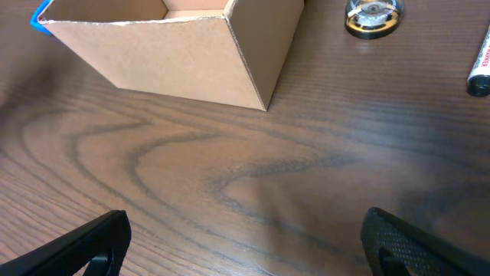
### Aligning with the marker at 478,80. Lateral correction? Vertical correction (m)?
Right 0.158 m / up 0.037 m

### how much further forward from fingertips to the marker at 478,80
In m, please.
0.096 m

